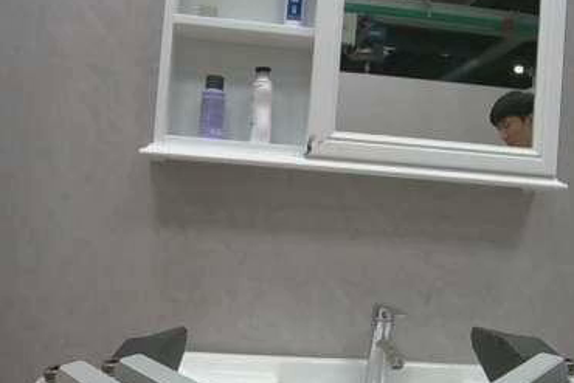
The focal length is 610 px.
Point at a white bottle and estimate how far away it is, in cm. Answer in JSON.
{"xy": [259, 103], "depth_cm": 114.2}
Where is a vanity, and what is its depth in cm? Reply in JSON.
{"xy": [320, 374], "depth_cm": 119.0}
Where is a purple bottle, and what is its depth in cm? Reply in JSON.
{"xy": [210, 106], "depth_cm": 112.0}
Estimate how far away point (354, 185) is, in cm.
123.2
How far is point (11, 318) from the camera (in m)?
1.162
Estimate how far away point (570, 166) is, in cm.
128.2
